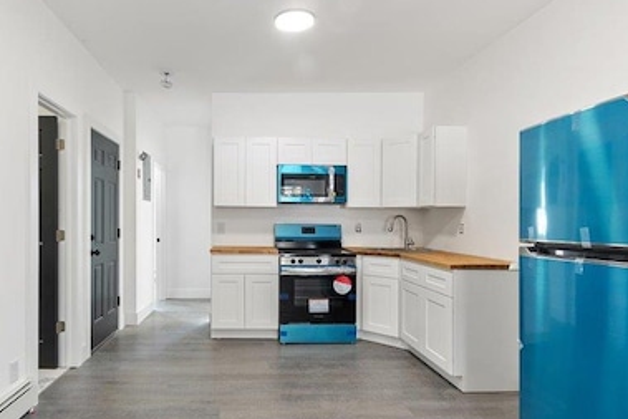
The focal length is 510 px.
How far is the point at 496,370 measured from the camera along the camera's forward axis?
363 cm

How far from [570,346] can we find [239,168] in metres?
3.89

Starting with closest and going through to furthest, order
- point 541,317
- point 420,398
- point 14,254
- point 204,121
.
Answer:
1. point 541,317
2. point 14,254
3. point 420,398
4. point 204,121

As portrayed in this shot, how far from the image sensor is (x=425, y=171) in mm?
5059

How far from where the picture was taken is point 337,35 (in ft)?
13.0

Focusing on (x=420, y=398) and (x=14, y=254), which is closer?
(x=14, y=254)

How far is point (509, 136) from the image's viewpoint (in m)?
3.93

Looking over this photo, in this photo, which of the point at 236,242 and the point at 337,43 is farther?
the point at 236,242

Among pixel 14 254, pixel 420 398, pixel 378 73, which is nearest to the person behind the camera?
pixel 14 254

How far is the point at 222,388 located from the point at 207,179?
454cm

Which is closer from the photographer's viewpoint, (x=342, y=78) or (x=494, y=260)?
(x=494, y=260)

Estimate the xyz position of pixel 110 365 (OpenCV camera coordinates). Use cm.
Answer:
(-166, 127, 404)

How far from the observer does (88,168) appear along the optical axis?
4124 millimetres

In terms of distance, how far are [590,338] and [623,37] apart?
1.76 m

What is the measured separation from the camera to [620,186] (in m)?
1.78

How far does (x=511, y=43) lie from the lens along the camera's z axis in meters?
3.94

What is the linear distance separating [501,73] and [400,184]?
1594 mm

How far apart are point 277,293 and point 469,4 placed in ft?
9.98

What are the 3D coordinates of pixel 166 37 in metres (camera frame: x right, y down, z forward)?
(-1.14, -1.32, 3.91)

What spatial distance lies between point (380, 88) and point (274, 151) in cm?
133

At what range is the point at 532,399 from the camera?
7.64ft

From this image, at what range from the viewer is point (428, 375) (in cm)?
396

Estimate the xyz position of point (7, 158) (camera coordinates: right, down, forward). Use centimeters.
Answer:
(-171, -29, 278)
